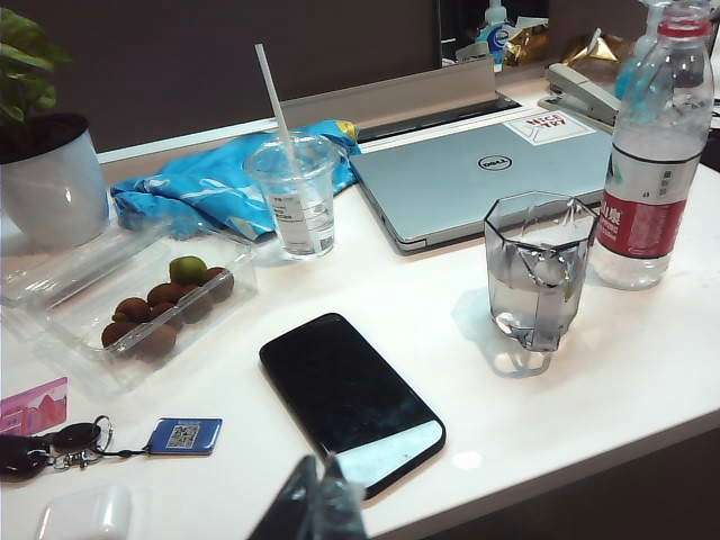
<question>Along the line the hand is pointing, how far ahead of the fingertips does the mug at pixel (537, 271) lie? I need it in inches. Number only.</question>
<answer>9.5</answer>
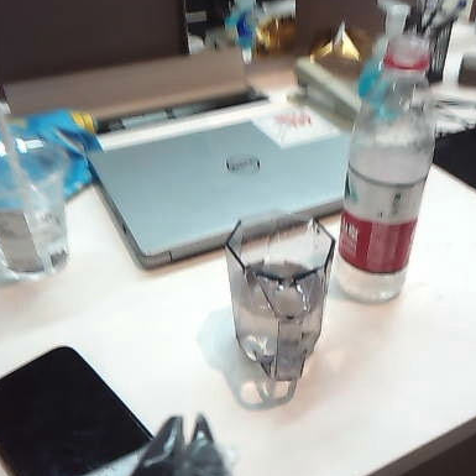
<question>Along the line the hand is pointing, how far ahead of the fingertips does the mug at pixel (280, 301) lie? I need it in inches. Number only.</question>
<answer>9.3</answer>
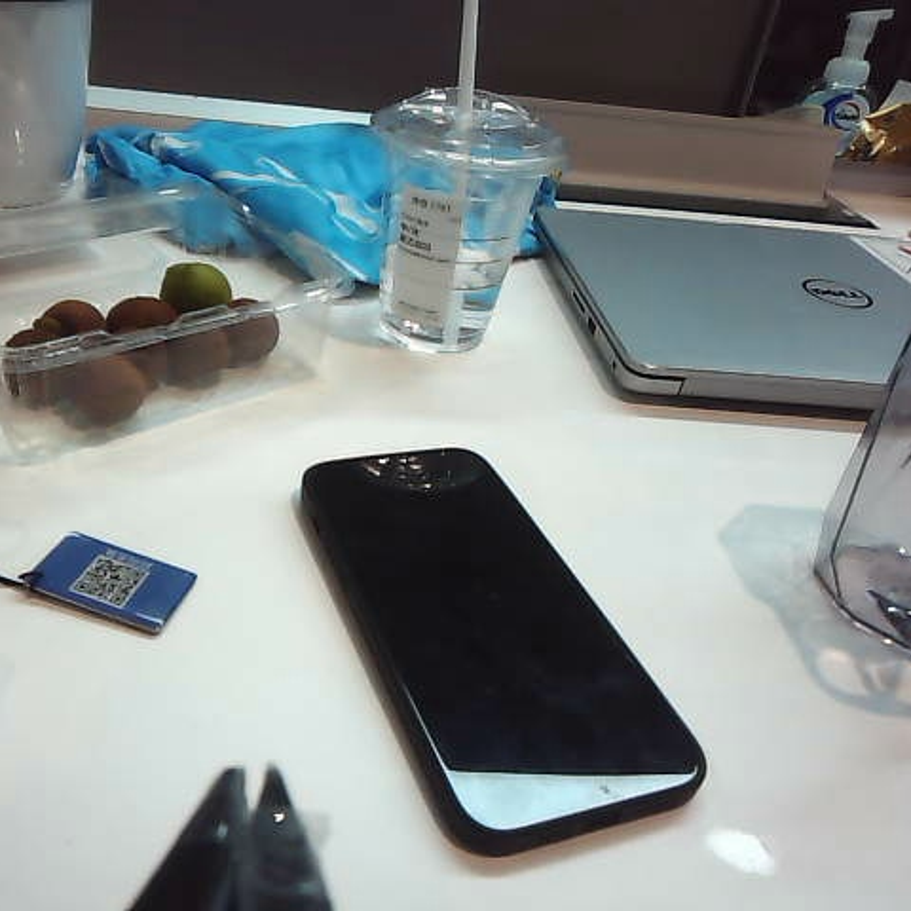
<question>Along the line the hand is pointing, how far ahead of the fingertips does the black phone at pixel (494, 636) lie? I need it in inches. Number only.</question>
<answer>6.0</answer>
